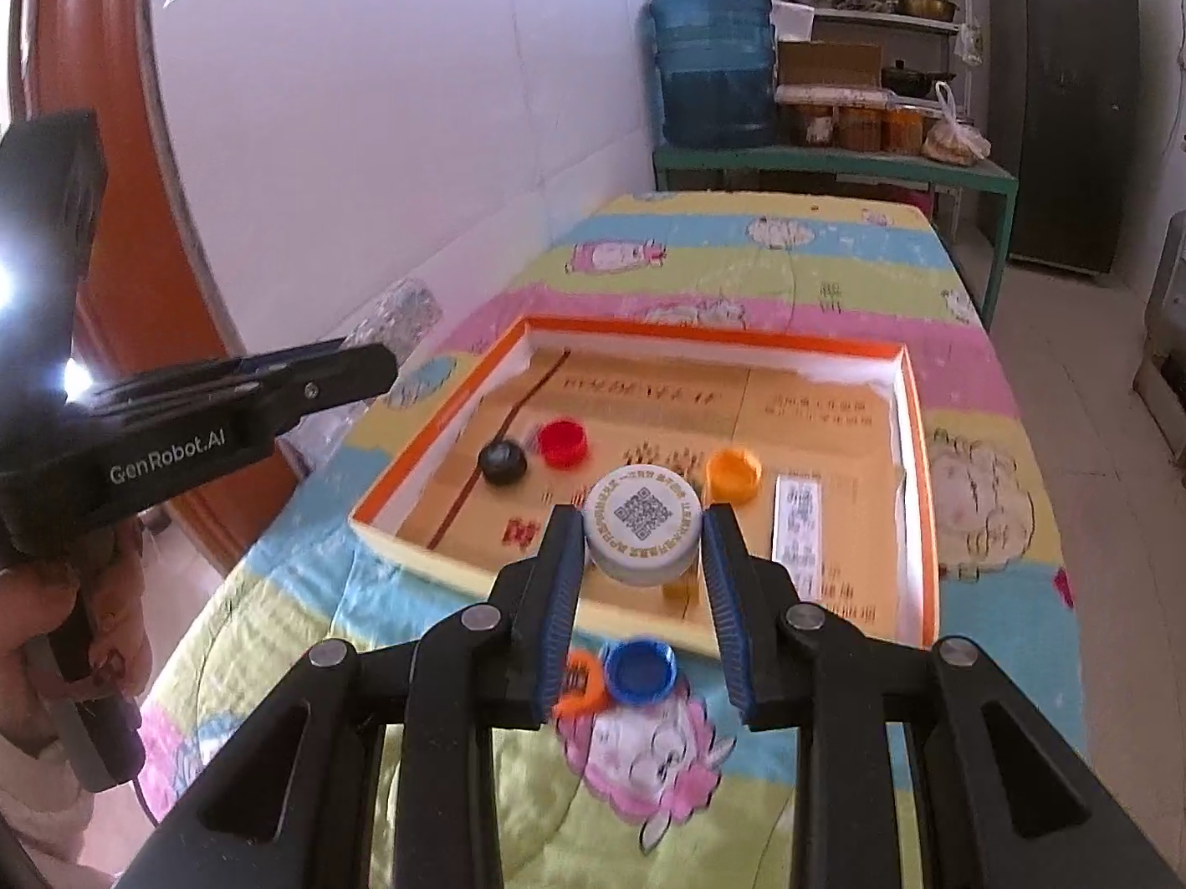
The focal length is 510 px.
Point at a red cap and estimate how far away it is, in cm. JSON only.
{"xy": [562, 441], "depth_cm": 31.9}
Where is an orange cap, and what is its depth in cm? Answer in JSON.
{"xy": [732, 471], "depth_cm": 28.5}
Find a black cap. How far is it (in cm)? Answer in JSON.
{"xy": [503, 462], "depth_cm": 30.1}
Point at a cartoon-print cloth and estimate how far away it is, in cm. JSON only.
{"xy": [734, 253], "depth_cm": 56.0}
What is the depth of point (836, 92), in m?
0.925
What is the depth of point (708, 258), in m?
0.559
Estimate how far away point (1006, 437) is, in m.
0.290
